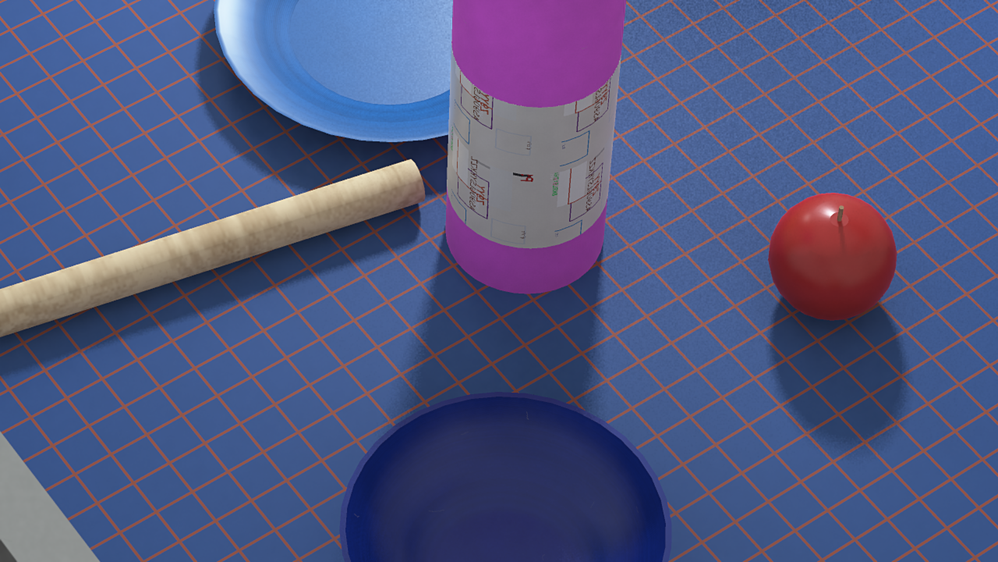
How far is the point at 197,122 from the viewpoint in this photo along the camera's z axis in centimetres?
182.8

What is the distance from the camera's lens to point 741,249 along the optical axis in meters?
1.785

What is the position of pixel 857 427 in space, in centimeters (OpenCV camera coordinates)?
(19.0, 7.8, 171.3)

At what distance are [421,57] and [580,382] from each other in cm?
24.3

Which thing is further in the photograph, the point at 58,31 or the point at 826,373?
the point at 58,31

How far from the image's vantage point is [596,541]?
165.5 centimetres

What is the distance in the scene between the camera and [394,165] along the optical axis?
178.3 cm

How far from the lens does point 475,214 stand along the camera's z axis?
1.723m

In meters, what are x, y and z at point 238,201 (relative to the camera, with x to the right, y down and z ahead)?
(-0.145, -0.044, 1.794)

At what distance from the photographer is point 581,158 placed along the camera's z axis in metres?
1.682

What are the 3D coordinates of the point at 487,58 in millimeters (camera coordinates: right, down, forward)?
(-6, -112, 1622)

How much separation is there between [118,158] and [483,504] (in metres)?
0.309

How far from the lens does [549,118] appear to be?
64.79 inches

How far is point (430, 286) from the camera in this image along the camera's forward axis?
176.2 cm

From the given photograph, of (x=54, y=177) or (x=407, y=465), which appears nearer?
(x=407, y=465)

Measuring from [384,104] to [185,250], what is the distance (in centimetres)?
16.4

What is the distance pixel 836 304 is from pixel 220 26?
1.294 ft

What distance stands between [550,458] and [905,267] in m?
0.246

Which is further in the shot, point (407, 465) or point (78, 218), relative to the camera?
point (78, 218)

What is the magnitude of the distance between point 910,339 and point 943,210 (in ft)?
0.311

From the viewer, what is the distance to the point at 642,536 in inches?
64.47
